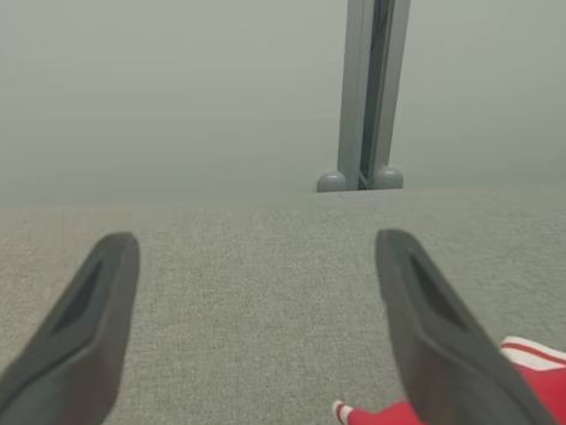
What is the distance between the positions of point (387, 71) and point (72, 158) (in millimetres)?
416

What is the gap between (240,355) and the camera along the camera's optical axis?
1.039 ft

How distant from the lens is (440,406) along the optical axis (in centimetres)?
7.9

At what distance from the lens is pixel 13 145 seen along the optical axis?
2.446 ft

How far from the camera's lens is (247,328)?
1.101ft

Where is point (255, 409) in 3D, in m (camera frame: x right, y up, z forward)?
(-0.014, -0.095, 0.285)

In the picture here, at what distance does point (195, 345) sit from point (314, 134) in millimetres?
482

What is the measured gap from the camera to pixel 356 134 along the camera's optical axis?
775 mm

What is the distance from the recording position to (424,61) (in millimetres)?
733

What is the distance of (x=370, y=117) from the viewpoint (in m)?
0.77

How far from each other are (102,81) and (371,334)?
51.5 cm

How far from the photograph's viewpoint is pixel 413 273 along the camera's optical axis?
94 mm

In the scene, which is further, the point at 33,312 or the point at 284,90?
the point at 284,90

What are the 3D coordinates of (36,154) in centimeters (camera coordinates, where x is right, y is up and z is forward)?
(-31.8, 7.4, 75.5)

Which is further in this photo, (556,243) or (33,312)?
(556,243)

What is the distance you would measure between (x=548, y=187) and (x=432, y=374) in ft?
1.55

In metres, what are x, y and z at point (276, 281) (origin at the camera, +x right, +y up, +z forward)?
(-0.004, -0.043, 0.374)

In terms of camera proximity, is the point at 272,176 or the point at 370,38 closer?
the point at 370,38

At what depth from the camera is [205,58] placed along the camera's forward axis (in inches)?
27.65

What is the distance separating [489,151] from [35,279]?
0.62 metres

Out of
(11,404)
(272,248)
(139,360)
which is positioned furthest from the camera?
(272,248)

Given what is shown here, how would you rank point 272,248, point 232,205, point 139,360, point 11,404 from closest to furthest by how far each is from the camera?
point 11,404
point 139,360
point 272,248
point 232,205

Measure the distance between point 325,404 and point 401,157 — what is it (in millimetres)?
560
